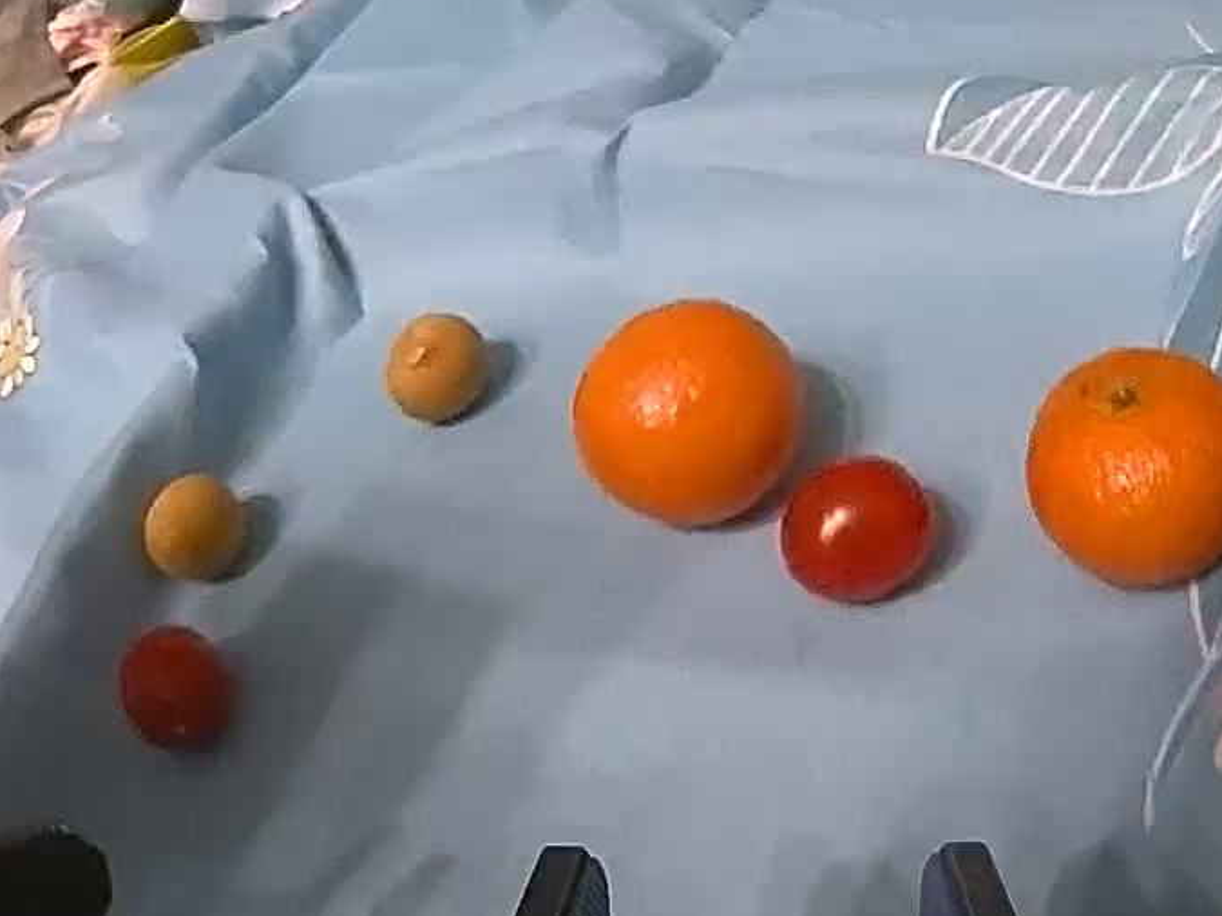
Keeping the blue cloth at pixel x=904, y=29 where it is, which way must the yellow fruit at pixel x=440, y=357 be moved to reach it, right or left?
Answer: right
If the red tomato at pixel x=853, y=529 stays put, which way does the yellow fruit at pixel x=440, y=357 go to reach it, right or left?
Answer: right
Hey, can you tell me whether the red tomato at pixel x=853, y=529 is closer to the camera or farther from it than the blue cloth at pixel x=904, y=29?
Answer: closer
